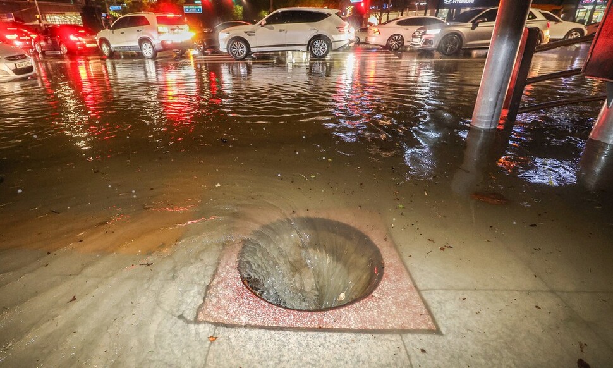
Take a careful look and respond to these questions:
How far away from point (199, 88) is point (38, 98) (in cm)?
351

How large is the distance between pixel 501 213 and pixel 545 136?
2.69m

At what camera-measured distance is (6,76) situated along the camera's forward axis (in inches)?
339

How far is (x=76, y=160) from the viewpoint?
365 centimetres

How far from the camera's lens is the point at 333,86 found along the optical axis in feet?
24.7

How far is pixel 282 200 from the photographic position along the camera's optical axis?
9.27ft

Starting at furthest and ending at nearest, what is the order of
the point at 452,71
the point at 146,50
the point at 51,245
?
the point at 146,50 > the point at 452,71 > the point at 51,245

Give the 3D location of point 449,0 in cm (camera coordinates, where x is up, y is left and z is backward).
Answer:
(1360, -1059, -2194)

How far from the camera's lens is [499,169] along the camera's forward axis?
3391 mm

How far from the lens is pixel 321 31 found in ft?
39.3

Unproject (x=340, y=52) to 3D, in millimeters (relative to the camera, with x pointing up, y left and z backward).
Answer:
(6746, -1739, -15180)

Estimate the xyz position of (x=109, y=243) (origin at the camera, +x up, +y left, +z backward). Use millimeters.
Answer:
(-457, 1510, -2256)

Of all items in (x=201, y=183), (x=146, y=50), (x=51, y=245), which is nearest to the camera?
(x=51, y=245)

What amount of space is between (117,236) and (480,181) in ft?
11.4

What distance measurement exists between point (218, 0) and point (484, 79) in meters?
37.8

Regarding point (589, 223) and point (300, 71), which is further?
point (300, 71)

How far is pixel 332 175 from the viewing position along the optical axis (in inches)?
129

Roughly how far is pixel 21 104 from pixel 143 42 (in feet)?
29.1

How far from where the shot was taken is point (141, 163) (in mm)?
3588

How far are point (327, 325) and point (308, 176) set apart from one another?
1863 millimetres

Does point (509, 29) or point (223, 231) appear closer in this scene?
point (223, 231)

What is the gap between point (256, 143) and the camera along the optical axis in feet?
13.7

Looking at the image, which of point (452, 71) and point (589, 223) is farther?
point (452, 71)
